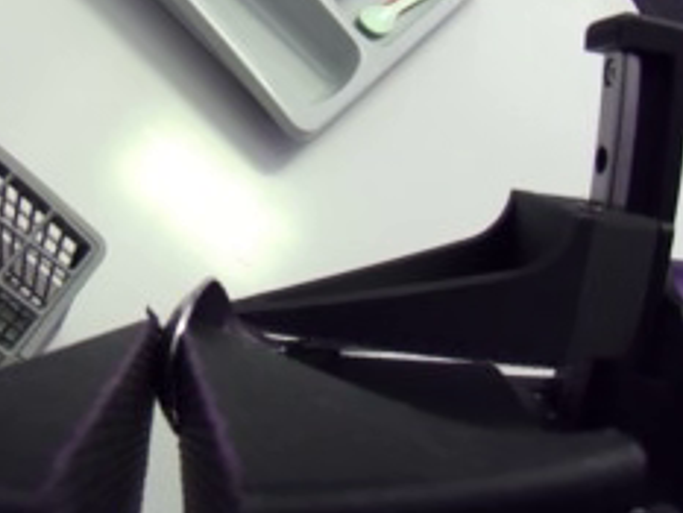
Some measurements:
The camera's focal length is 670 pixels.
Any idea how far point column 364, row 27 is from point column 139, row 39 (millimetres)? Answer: roughly 168 millimetres
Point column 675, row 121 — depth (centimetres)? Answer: roughly 13.9 centimetres
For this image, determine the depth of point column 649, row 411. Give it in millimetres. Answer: roughly 141 millimetres
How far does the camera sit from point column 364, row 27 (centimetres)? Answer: roughly 46.3 centimetres
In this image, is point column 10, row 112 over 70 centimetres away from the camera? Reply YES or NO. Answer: NO
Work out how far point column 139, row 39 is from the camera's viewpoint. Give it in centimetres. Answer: roughly 38.1 centimetres
